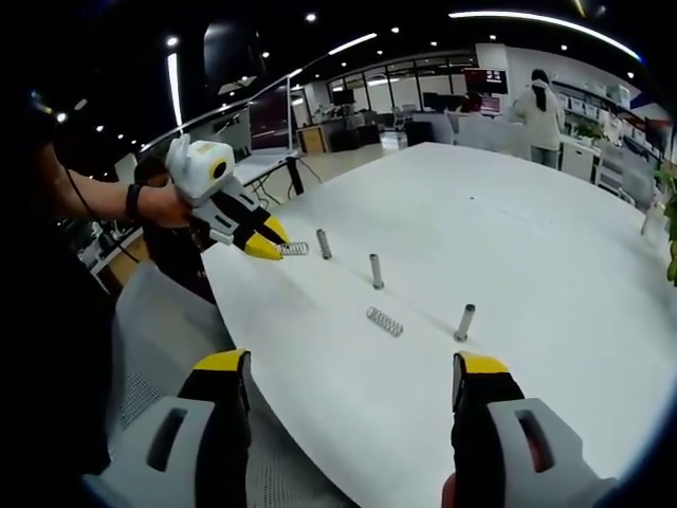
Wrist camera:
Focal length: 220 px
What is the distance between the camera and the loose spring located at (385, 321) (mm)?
About 274 millimetres.
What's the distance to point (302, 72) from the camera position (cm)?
About 442.9 centimetres.
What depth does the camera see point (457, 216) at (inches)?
About 17.0 inches.
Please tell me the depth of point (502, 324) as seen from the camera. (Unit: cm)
About 22.5 centimetres.
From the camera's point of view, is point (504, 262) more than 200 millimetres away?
Yes.
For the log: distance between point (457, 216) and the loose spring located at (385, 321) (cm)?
About 29.7 centimetres.
